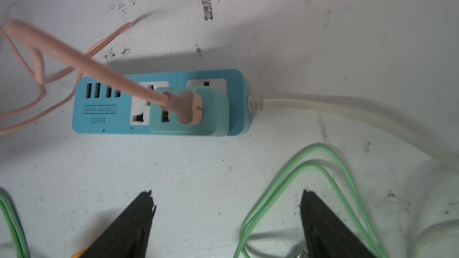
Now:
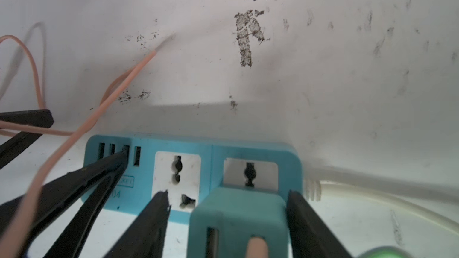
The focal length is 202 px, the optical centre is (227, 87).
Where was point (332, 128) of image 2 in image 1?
[275, 60]
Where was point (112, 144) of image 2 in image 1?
[98, 83]
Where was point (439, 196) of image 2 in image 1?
[352, 100]
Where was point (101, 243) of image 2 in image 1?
[91, 176]
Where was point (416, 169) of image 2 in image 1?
[337, 83]
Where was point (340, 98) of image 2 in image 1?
[280, 36]
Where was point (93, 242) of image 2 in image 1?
[84, 176]
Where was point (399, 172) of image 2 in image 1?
[324, 87]
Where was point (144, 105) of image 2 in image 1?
[125, 59]
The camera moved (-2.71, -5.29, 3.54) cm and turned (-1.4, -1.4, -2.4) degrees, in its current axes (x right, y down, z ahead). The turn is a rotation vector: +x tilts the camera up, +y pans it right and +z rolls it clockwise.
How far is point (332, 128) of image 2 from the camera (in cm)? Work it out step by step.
Same point in image 1: (275, 60)
Lens distortion: small
Without the rotation = (275, 60) rotated by (1.4, 1.4, 2.4) degrees = (282, 57)
Disparity in y = 57 - 128 = -71 px
Pixels from centre = 57 - 87 = -30 px
Depth = (focal length * move down - pixels from centre * move ahead) / disparity = (202 * (-5.29) - (-30) * 3.54) / (-71) = (-1068.58 - (-106.2)) / (-71) = -962.38 / (-71) = 13.6 cm
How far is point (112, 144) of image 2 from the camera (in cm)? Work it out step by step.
Same point in image 1: (98, 83)
Lens distortion: small
Without the rotation = (98, 83) rotated by (1.4, 1.4, 2.4) degrees = (105, 73)
Disparity in y = 73 - 144 = -71 px
Pixels from centre = 73 - 87 = -14 px
Depth = (focal length * move down - pixels from centre * move ahead) / disparity = (202 * (-5.29) - (-14) * 3.54) / (-71) = (-1068.58 - (-49.56)) / (-71) = -1019.02 / (-71) = 14.4 cm
